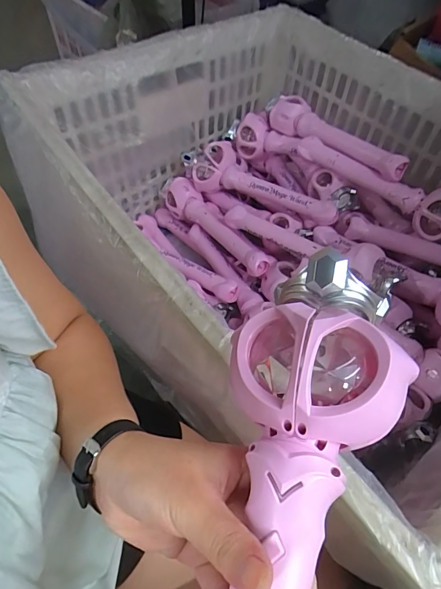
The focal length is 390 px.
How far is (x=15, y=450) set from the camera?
0.223 metres

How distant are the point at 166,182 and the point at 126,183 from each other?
0.326ft

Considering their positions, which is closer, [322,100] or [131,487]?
[131,487]

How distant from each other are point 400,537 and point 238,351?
195mm

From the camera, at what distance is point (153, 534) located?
0.714 ft

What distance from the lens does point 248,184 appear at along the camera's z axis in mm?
818

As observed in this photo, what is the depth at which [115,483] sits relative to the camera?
0.212 meters

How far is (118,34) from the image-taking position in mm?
1122

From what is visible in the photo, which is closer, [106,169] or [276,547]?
[276,547]

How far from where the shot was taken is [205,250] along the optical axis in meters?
0.881

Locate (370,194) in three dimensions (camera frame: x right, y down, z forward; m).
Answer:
(0.302, -0.202, 0.783)

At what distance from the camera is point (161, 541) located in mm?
219

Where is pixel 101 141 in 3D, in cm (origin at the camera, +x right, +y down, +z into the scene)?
(-22.2, -28.5, 72.4)

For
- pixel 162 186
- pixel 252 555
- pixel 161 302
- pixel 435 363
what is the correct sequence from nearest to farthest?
pixel 252 555 → pixel 161 302 → pixel 435 363 → pixel 162 186

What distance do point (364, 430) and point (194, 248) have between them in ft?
2.435

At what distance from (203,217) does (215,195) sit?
0.084 meters

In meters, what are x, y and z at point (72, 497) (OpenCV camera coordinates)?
(-0.122, 0.168, 0.322)

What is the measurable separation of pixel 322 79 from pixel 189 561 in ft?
2.957

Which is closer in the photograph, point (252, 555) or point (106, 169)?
point (252, 555)

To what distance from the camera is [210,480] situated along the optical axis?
208 millimetres

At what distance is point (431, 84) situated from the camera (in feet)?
2.220

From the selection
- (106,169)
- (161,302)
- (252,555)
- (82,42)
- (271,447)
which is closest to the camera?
(252,555)

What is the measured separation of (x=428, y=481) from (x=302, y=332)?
0.347m
